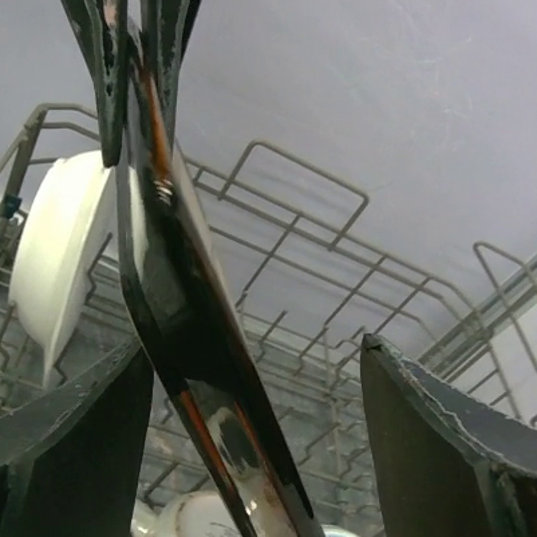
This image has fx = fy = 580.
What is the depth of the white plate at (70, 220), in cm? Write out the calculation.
Real size ≈ 12.9 cm
Edge pixels: (29, 334), (94, 151)
Apparent size = √((94 − 29)² + (334 − 151)²) = 194 px
Distance from the camera = focal length × real size ÷ apparent size = 580 × 12.9 ÷ 194 = 38.6 cm
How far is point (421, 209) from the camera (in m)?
0.624
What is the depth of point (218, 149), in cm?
60.7
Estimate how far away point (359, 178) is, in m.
0.610
